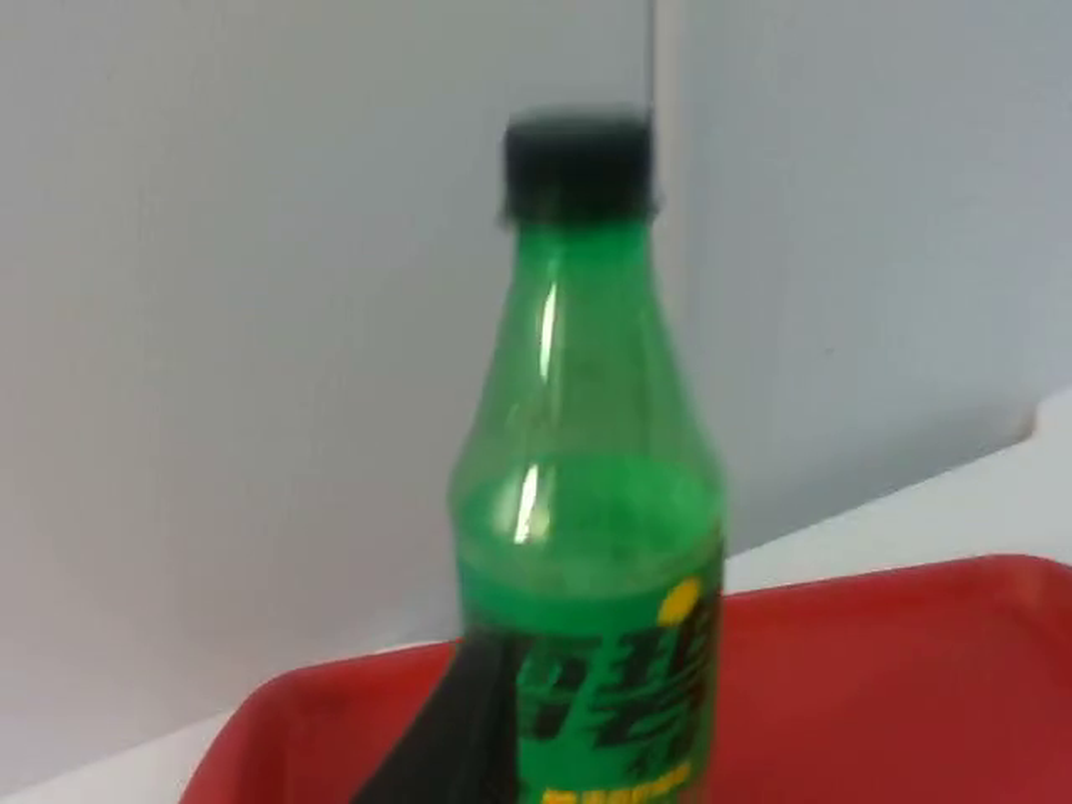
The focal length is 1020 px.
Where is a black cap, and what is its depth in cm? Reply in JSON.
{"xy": [578, 166], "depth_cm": 18.6}
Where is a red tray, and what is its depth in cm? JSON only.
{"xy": [907, 685], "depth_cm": 40.2}
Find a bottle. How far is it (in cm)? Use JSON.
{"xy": [587, 481], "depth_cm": 20.6}
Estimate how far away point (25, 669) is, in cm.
36.5
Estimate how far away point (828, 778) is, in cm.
36.5
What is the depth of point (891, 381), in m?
0.557
